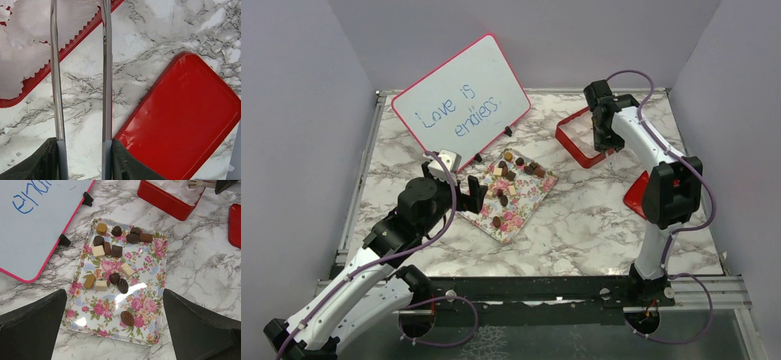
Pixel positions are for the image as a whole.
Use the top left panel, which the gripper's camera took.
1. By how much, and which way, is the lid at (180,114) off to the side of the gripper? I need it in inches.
5.4 inches right
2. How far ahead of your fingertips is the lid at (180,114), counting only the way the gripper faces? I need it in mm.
129 millimeters
